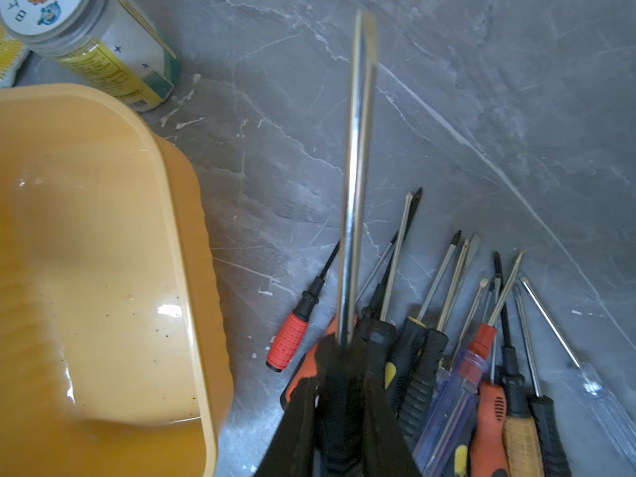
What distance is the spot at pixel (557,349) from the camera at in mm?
190 mm
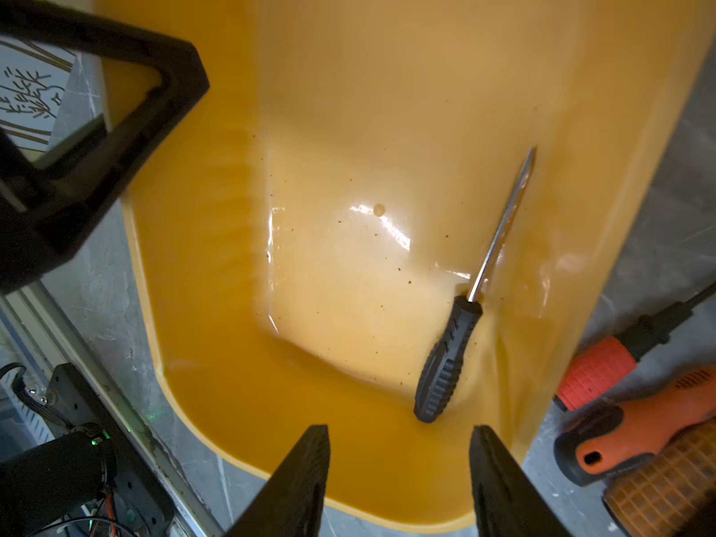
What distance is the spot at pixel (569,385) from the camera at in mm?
137 mm
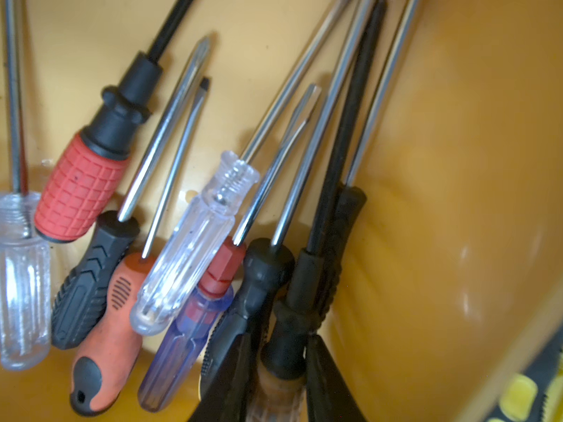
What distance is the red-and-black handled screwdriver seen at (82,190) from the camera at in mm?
87 mm
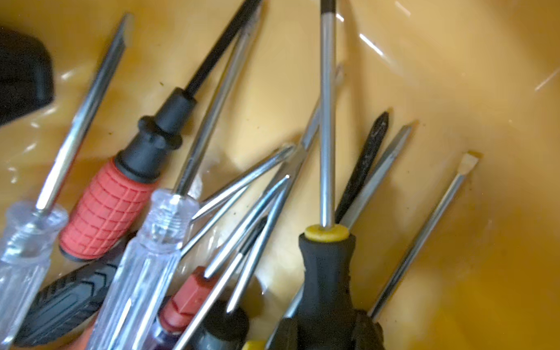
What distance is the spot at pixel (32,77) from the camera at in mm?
77 mm
